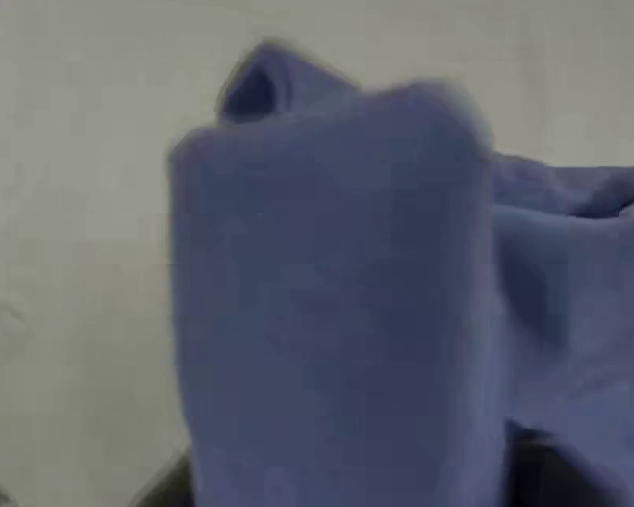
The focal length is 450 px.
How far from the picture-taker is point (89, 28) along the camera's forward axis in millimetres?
219

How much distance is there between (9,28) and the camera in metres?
0.231

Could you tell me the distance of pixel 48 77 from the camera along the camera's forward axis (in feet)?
0.732

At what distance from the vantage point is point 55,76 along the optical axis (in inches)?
8.75
